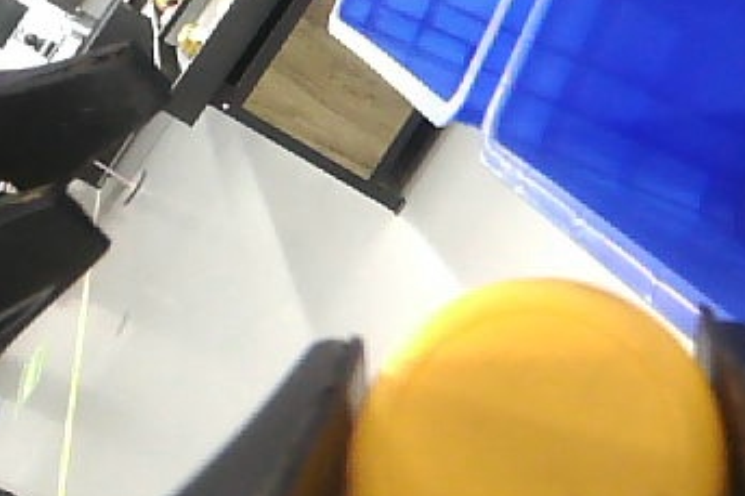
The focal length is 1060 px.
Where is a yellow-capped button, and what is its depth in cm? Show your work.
Position in the image: (540, 490)
Edge pixels: (351, 471), (724, 471)
Apparent span = 724 − 351 = 373 px
Actual span ≈ 3.6 cm
Depth = focal length × actual span / apparent span = 1060 × 3.6 / 373 = 10.2 cm
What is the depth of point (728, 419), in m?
0.099
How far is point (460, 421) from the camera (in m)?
0.105
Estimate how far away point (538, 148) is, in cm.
56.2
